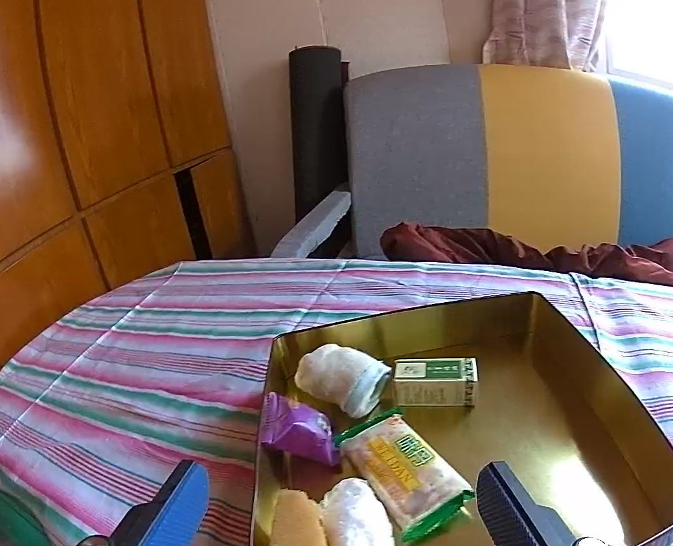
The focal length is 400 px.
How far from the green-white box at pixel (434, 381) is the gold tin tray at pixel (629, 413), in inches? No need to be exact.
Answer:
Looks like 6 inches.
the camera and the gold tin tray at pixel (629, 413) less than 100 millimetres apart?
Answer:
no
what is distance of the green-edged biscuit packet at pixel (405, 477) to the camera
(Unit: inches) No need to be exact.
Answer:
About 9 inches.
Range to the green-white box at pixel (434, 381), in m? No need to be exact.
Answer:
It's 0.31 metres away.
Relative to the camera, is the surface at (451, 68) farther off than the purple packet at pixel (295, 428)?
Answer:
yes
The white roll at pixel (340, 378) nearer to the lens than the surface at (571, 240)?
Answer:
yes
